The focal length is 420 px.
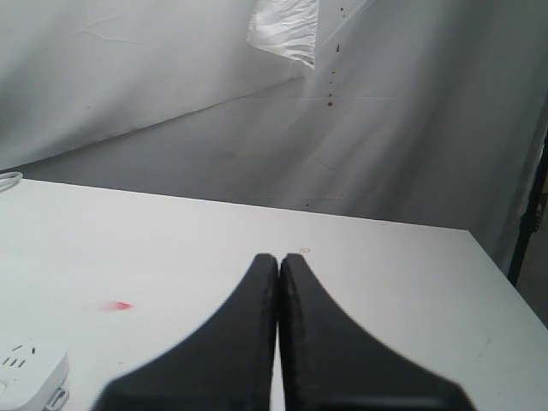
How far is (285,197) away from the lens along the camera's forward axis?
1.011 meters

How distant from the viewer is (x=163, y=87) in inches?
35.50

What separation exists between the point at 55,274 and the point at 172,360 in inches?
18.94

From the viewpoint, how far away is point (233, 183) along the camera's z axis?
99.8 centimetres

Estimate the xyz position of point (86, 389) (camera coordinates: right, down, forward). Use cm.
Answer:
(-15.1, 16.4, 34.5)

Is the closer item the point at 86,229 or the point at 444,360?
the point at 444,360

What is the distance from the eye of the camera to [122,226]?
59.4 centimetres

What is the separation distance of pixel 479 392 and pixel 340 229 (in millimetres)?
309

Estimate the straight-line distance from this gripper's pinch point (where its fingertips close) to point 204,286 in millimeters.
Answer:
386

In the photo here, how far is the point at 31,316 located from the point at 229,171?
608 millimetres

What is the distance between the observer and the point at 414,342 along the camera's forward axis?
443mm

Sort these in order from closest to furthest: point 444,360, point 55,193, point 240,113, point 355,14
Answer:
point 444,360 < point 55,193 < point 355,14 < point 240,113

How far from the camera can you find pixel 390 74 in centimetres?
89.1

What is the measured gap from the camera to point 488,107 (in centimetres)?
90.9

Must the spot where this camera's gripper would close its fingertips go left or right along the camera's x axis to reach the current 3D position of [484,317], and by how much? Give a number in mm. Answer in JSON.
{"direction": "right", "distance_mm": 243}

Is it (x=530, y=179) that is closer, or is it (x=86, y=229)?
(x=86, y=229)

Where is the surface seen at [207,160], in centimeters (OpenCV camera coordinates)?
(-15.2, -6.2, 97.4)

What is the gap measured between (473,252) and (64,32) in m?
0.851

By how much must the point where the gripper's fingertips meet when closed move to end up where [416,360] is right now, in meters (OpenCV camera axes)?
(0.139, 0.136, 0.297)

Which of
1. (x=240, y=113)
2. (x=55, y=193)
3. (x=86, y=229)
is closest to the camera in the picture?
(x=86, y=229)

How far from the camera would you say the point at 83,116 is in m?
0.920

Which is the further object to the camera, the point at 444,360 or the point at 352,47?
the point at 352,47

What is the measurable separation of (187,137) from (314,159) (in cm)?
29.2

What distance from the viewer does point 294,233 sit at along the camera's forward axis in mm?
632

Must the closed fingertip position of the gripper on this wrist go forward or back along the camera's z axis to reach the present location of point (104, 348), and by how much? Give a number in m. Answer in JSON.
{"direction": "forward", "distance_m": 0.267}

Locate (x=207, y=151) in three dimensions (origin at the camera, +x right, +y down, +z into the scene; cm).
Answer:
(-15.0, -8.1, 96.5)

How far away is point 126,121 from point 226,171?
0.245 metres
